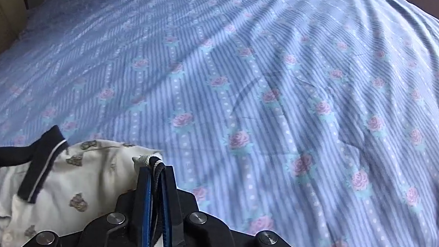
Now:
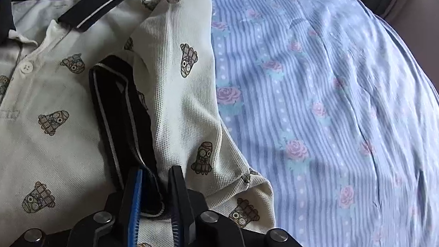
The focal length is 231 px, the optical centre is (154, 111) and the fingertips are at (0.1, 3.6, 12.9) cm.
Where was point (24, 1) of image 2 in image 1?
[0, 168]
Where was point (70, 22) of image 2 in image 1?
[23, 197]
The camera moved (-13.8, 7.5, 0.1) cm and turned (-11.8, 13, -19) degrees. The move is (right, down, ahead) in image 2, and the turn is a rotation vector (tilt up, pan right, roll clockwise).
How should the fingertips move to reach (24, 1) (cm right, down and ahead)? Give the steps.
Same point in image 1: (0, 168)
Lens distortion: too large to triangulate
Depth ≈ 22.1 cm
Right of the camera ≈ -15.7 cm
Down from the camera ≈ -13.2 cm
From the fingertips = (right, down, depth) - fingertips = (-15.7, -13.2, 22.1) - (0.1, 3.6, 12.9) = (-15.8, -16.8, 9.2) cm
Between the fingers? no
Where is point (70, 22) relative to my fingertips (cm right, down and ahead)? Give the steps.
Same point in image 1: (23, 197)
Lens distortion: too large to triangulate
Depth ≈ 19.0 cm
Right of the camera ≈ -7.8 cm
Down from the camera ≈ -8.1 cm
From the fingertips = (right, down, depth) - fingertips = (-7.8, -8.1, 19.0) - (0.1, 3.6, 12.9) = (-7.9, -11.7, 6.1) cm
Between the fingers? no
